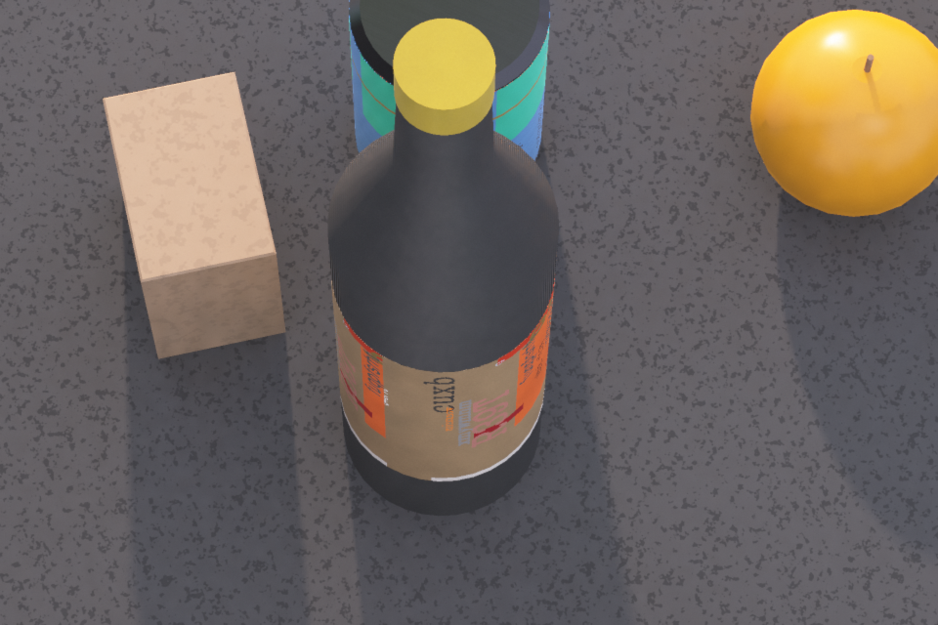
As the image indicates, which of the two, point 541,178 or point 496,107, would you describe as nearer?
point 541,178

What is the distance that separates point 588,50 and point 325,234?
13.3cm

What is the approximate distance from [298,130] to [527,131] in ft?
0.345

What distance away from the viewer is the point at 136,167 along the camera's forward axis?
1118 mm

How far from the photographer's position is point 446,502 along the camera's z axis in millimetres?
1135

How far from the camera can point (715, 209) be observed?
1.199 meters

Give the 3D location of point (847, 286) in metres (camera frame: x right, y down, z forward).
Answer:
(0.148, -0.010, 1.187)

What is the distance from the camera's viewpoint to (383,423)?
1.073m

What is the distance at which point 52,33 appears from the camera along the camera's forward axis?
4.022 feet

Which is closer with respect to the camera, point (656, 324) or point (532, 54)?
point (532, 54)

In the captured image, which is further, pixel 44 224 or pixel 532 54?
pixel 44 224

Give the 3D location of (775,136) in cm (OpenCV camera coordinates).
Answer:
(11.7, -6.7, 115.4)

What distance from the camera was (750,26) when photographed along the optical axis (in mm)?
1230

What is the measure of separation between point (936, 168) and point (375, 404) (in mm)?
249

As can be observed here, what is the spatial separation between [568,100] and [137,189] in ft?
0.642

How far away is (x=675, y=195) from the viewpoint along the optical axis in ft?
3.941

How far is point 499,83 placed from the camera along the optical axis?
110.0cm

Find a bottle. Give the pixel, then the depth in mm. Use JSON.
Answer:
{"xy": [443, 286], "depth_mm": 963}
